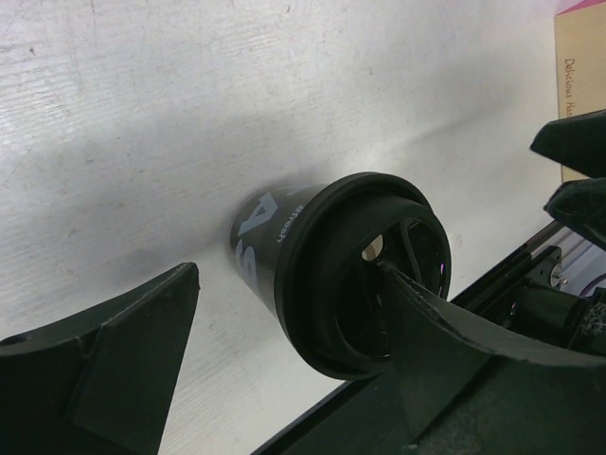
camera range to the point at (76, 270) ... 18.2 centimeters.
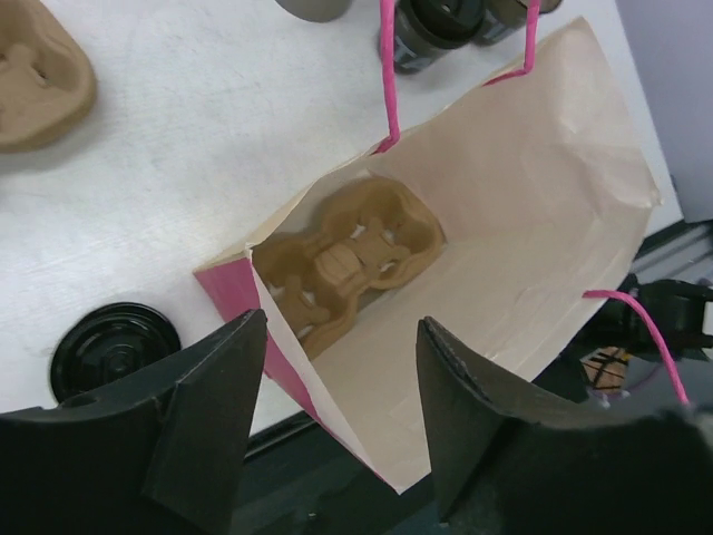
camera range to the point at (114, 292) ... 37.3 centimeters.
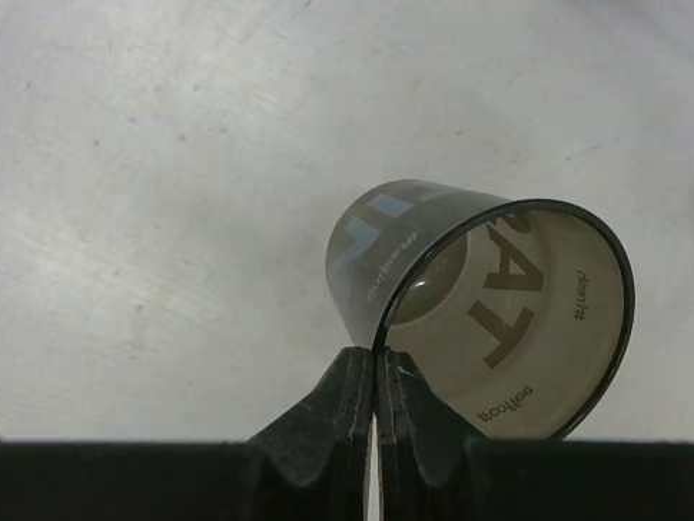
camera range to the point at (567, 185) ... 32.8 centimeters.
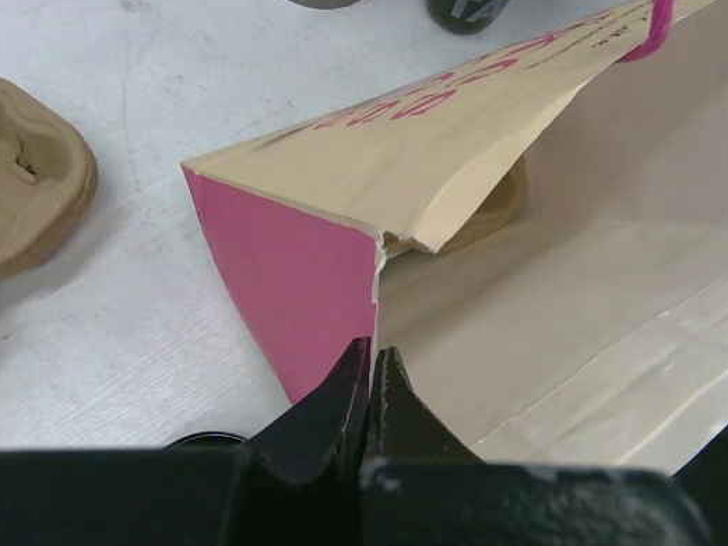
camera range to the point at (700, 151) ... 25.4 centimeters.
